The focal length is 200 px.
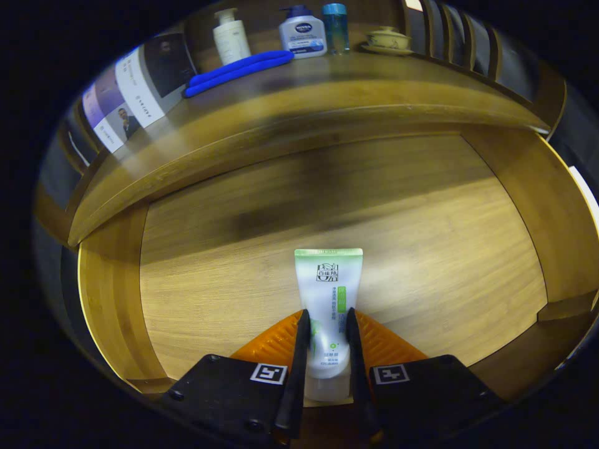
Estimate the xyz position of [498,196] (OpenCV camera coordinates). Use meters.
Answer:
(0.222, -0.041, 0.148)

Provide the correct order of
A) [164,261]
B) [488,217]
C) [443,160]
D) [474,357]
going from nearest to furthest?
[474,357] < [488,217] < [443,160] < [164,261]

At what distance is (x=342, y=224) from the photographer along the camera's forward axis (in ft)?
0.582

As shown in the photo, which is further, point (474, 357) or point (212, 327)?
point (212, 327)

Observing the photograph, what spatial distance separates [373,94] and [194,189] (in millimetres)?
245

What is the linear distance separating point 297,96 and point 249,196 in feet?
0.449

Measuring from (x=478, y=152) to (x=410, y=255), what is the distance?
201 mm

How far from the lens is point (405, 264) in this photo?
0.146 meters

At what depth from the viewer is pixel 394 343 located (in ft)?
0.274

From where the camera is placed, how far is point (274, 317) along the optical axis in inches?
5.95

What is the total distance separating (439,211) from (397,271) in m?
0.080

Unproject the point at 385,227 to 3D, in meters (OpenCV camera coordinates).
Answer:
(0.074, 0.003, 0.166)

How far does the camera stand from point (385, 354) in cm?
7.4

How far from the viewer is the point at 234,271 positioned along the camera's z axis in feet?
0.588

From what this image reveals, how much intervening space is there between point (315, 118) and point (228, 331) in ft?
0.636

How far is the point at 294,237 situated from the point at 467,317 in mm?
174

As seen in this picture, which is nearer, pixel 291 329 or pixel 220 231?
pixel 291 329

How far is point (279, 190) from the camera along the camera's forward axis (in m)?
0.213

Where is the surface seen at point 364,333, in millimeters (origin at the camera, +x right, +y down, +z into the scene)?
(36, 74, 100)

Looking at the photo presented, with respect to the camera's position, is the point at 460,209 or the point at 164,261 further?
the point at 164,261

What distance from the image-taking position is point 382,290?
14.1 centimetres

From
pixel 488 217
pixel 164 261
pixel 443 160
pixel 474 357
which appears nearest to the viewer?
pixel 474 357

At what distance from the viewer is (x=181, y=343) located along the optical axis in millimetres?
153
